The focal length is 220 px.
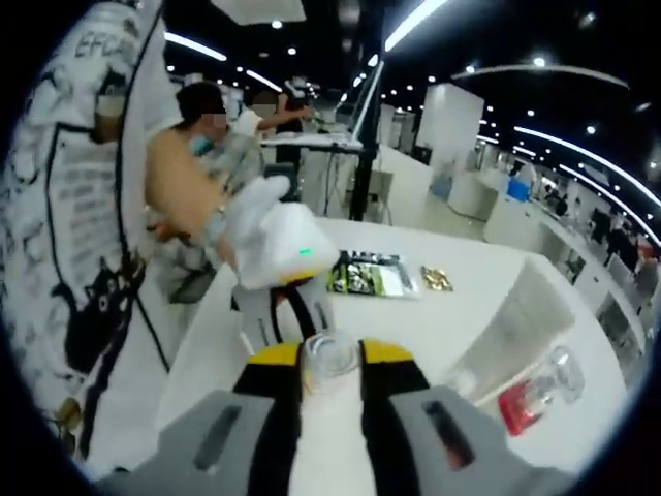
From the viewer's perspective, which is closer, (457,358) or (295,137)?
(457,358)

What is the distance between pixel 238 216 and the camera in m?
0.13

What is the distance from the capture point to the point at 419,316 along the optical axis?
305mm

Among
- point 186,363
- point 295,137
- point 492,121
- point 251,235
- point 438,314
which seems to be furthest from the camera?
point 492,121

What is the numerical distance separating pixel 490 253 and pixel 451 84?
14.580ft

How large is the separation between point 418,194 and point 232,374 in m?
2.10

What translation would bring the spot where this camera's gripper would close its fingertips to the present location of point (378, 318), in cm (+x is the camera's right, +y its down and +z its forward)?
(5.7, 4.6, 16.7)

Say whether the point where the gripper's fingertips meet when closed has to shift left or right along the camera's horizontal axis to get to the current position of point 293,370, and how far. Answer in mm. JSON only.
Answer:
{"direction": "left", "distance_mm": 27}

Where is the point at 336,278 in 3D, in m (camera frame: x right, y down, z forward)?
(0.009, 0.050, 0.354)

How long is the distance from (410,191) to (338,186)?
70.3cm

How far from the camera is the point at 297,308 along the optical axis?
0.685ft

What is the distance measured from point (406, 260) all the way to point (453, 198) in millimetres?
3279

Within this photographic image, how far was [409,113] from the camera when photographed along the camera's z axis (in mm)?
4038

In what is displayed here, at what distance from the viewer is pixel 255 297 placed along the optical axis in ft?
0.59

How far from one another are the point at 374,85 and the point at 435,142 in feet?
12.51

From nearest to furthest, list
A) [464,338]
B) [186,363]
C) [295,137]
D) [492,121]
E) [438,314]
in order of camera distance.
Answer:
[186,363] < [464,338] < [438,314] < [295,137] < [492,121]

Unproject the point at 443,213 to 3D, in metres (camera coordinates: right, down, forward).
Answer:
(1.683, -0.518, 2.909)

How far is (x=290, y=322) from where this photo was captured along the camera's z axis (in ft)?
0.88

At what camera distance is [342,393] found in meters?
0.20

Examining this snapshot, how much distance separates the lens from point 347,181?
6.046 feet

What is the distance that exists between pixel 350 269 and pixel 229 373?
261 mm

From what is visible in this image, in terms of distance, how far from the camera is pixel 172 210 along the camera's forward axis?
209mm

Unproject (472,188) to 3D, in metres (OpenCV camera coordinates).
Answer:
(2.187, -0.919, 2.749)

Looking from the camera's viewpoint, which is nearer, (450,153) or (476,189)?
(476,189)

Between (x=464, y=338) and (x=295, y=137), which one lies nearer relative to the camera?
(x=464, y=338)

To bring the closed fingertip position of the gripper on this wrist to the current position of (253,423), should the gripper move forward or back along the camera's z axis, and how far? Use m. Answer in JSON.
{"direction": "back", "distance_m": 0.081}

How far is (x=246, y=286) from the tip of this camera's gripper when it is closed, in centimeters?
8.1
